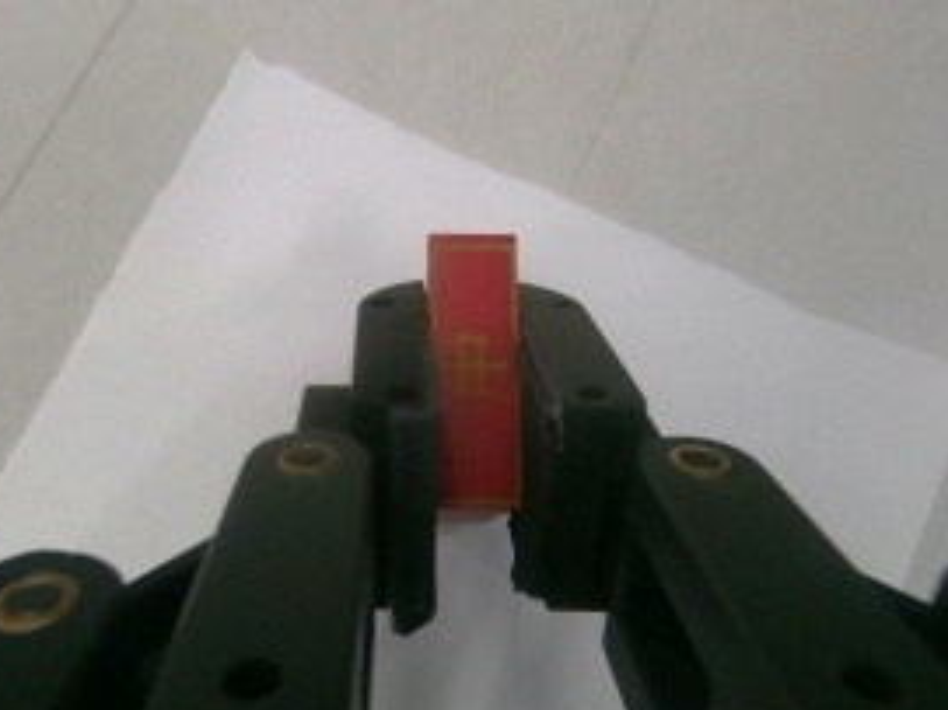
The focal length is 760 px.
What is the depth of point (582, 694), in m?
0.124
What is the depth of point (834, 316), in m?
0.139
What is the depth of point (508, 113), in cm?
14.3
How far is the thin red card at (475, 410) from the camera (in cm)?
10.6
